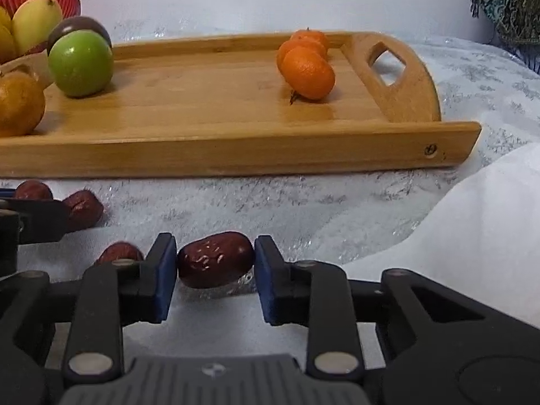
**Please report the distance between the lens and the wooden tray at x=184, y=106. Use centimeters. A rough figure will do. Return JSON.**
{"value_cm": 32}

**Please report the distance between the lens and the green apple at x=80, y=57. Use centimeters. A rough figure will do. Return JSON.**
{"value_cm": 34}

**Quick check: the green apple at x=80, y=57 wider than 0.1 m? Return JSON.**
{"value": false}

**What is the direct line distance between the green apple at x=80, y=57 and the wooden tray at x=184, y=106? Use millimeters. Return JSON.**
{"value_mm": 104}

